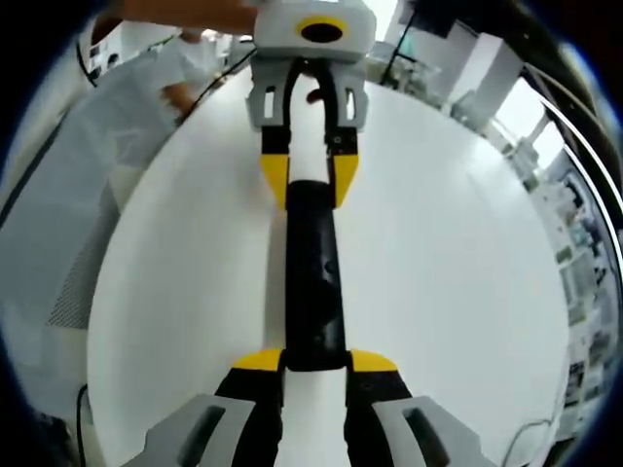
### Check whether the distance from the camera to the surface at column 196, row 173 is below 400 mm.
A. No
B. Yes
B. Yes

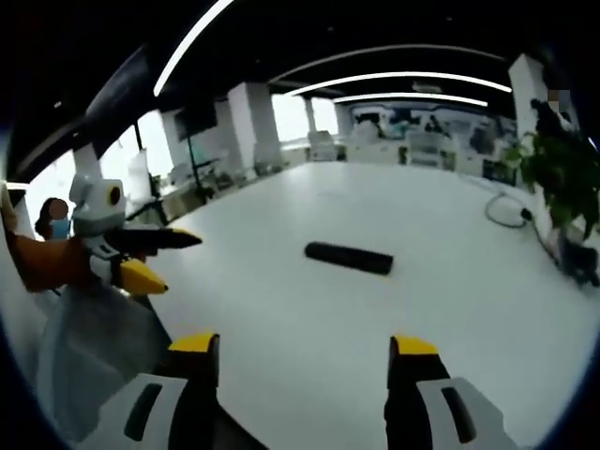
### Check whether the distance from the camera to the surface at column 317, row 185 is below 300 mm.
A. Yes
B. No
B. No

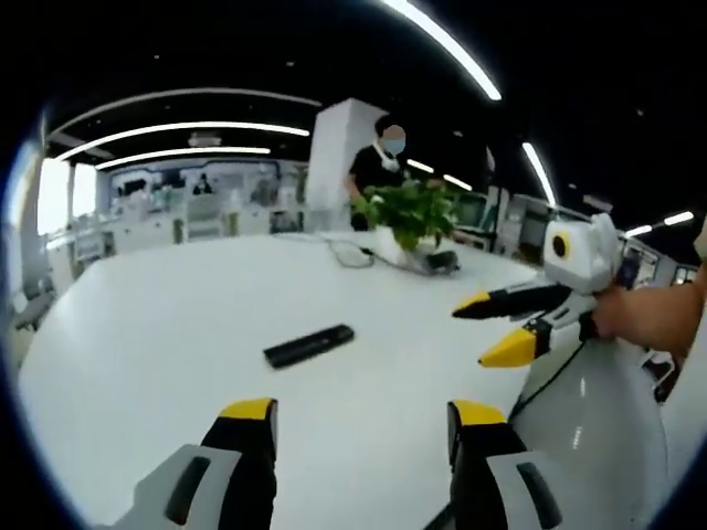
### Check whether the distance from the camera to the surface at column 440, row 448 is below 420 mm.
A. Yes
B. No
A. Yes

